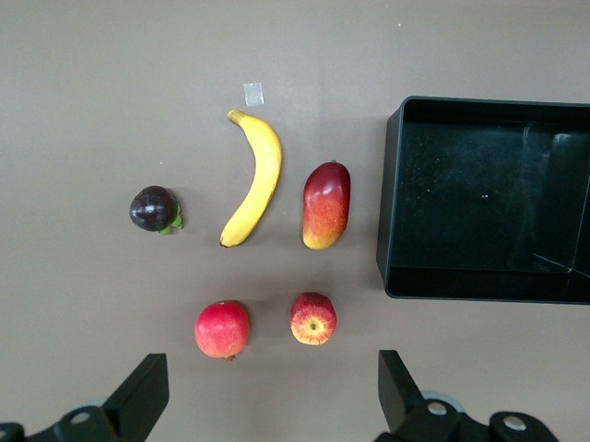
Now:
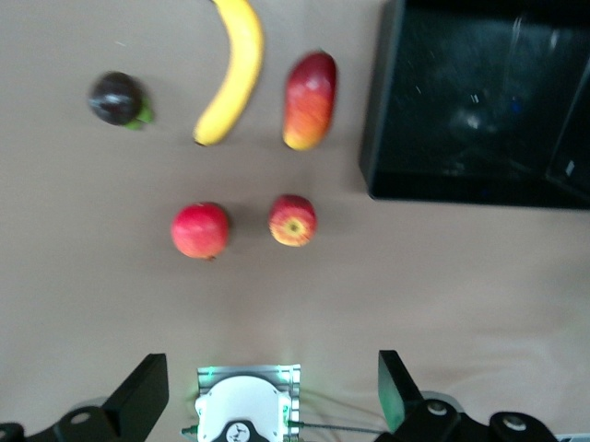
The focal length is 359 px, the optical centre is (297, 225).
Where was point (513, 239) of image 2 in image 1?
[551, 337]
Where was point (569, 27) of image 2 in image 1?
[568, 132]
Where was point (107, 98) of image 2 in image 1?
[146, 208]
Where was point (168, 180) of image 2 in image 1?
[194, 280]
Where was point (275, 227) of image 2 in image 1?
[295, 326]
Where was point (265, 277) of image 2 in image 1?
[286, 378]
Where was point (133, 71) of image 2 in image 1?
[169, 184]
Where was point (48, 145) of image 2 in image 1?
[90, 249]
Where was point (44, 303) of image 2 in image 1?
[65, 404]
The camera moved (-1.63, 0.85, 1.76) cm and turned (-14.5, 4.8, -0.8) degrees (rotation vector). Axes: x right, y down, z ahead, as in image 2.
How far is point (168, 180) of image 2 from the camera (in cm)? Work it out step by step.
Same point in image 1: (194, 280)
Lens distortion: small
Corrected for the turn = (194, 280) rotated by (14.5, -4.8, 0.8) degrees = (161, 187)
Parallax in x = 161 - 168 = -7 px, too small to triangulate
Depth by eye ≈ 51.4 cm
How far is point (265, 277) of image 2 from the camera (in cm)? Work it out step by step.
Same point in image 1: (286, 378)
Lens distortion: small
Corrected for the turn = (286, 378) rotated by (14.5, -4.8, 0.8) degrees = (256, 279)
Parallax in x = 256 - 265 = -9 px, too small to triangulate
Depth by eye ≈ 59.8 cm
